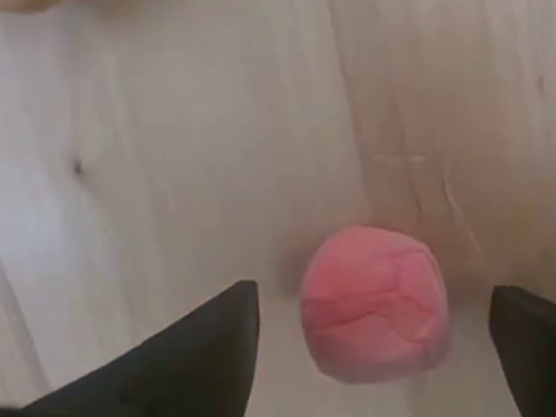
the pink ball at pixel (371,304) depth from viewpoint	8.5 centimetres
the spot at (283,361) depth from viewpoint	10.8 centimetres
the spot at (188,84) depth from viewpoint	10.0 centimetres
